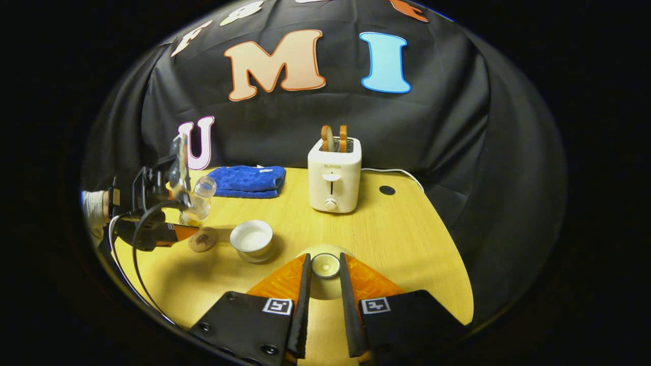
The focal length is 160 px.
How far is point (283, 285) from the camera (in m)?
0.088
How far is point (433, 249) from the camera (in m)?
0.285
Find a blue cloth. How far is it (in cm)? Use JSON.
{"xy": [245, 182], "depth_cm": 50.5}
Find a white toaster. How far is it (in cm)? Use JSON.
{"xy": [333, 165], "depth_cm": 33.9}
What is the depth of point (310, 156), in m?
0.359
